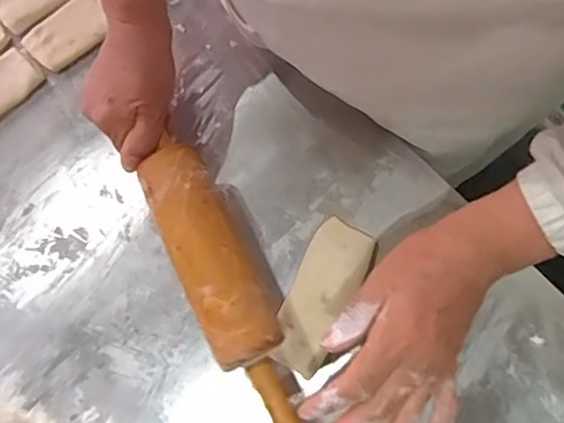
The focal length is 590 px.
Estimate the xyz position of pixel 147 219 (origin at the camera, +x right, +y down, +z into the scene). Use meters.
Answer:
(-0.121, 0.006, 0.537)

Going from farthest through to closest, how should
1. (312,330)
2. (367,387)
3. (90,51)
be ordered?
(90,51)
(312,330)
(367,387)

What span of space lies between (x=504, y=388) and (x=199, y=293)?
0.275m

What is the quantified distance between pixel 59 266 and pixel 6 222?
66 mm

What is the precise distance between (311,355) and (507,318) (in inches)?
6.82

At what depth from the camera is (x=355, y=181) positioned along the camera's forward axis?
0.555m

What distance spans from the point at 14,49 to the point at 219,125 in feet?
0.707

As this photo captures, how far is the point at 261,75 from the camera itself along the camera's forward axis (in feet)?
1.855

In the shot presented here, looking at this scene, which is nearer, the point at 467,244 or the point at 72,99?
the point at 467,244

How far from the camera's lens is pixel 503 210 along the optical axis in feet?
1.258

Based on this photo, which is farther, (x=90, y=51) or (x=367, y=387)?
(x=90, y=51)

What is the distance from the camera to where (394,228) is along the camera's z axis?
1.750ft

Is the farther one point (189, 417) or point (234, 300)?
point (189, 417)

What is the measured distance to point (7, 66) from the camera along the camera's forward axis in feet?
1.825

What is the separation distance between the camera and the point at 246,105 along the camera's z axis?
0.560 meters

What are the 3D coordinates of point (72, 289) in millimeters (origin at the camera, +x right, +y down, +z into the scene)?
(-181, 65, 526)

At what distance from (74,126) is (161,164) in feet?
0.479

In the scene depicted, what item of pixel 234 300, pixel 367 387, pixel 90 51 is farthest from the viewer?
pixel 90 51

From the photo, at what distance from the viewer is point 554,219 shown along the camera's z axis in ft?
1.198

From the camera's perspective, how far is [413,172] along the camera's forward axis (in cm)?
55.5

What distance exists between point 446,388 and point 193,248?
0.649ft

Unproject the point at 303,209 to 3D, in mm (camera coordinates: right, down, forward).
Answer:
(20, -3, 549)

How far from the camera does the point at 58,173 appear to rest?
0.540 metres
